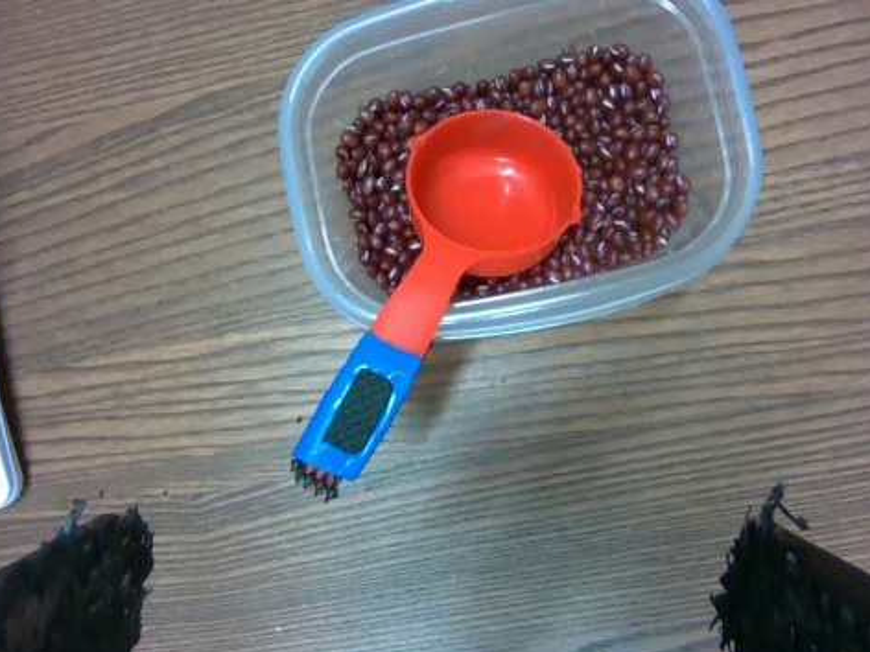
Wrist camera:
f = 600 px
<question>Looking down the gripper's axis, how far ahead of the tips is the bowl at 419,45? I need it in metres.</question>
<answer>0.171 metres</answer>
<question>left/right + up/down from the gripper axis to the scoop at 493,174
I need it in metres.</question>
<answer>right 0.018 metres, up 0.028 metres</answer>
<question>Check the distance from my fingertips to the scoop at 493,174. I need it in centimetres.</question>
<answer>17.7 centimetres</answer>
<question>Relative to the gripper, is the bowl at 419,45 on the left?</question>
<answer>yes</answer>
